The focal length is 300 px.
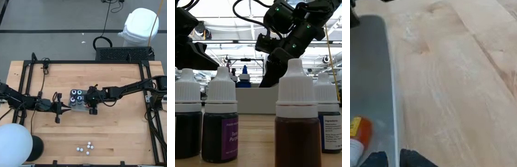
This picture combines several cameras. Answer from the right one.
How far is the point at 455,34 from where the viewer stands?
0.352 meters

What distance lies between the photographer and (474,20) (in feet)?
1.196

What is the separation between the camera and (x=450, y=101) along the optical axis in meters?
0.274

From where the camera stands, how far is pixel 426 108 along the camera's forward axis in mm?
272

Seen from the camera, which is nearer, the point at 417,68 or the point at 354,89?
the point at 354,89

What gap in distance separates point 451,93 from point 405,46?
9.9 cm

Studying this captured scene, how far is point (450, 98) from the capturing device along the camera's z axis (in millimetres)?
277

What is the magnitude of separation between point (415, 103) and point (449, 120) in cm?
3.8

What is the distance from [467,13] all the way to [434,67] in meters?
0.101

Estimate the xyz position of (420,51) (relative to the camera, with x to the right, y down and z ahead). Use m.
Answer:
(-0.016, -0.035, 0.338)

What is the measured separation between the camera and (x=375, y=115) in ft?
0.873

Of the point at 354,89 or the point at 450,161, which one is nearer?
the point at 450,161

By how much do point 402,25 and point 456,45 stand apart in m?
0.088

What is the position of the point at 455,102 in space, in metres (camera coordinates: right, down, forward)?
(0.018, 0.017, 0.272)

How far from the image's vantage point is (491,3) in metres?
0.386

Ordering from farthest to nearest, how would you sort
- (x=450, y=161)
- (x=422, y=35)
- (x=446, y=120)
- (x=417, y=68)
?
1. (x=422, y=35)
2. (x=417, y=68)
3. (x=446, y=120)
4. (x=450, y=161)

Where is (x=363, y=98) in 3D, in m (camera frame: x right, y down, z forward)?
(-0.067, 0.014, 0.278)

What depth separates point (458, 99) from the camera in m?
0.274

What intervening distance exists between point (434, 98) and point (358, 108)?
2.81 inches

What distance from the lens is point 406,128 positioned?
0.259 m

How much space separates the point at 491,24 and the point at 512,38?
1.41 inches

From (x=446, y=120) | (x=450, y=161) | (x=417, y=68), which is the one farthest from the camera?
(x=417, y=68)

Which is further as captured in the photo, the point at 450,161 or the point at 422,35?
the point at 422,35
